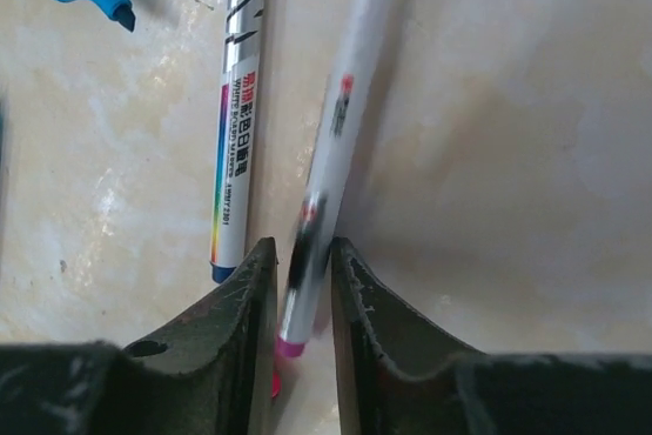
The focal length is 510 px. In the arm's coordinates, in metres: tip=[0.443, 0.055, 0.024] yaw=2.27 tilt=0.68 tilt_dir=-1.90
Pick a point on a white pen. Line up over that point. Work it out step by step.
White pen: pixel (355, 64)
Going straight down, the gripper lands at: (306, 246)
Gap right in the image ≈ 0.013 m
Gap up in the image ≈ 0.053 m
Image right, in the arm's axes = (cos(yaw), sin(yaw)) = (cos(2.27), sin(2.27)) = (-0.644, 0.765)
Image up, in the arm's axes = (-sin(yaw), cos(yaw)) = (-0.765, -0.644)
Move = gap right · image right + gap up · image up = 0.013 · (-0.644, 0.765) + 0.053 · (-0.765, -0.644) = (-0.049, -0.024) m
New position = tip + move = (0.443, 0.055) + (-0.049, -0.024) = (0.394, 0.031) m
Distance to move = √((-0.049)² + (-0.024)²) = 0.055 m
Lined up before the move (within 0.02 m)? 0.055 ≥ 0.02, so no
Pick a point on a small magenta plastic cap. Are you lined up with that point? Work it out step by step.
Small magenta plastic cap: pixel (289, 349)
Going straight down, the gripper lands at: (306, 246)
Gap right in the image ≈ -0.005 m
Gap up in the image ≈ -0.036 m
Image right, in the arm's axes = (cos(yaw), sin(yaw)) = (cos(2.27), sin(2.27)) = (-0.644, 0.765)
Image up, in the arm's axes = (-sin(yaw), cos(yaw)) = (-0.765, -0.644)
Move = gap right · image right + gap up · image up = -0.005 · (-0.644, 0.765) + (-0.036) · (-0.765, -0.644) = (0.031, 0.019) m
New position = tip + move = (0.443, 0.055) + (0.031, 0.019) = (0.474, 0.074) m
Distance to move = √(0.031² + 0.019²) = 0.036 m
Lined up (within 0.02 m)? 0.036 ≥ 0.02, so no
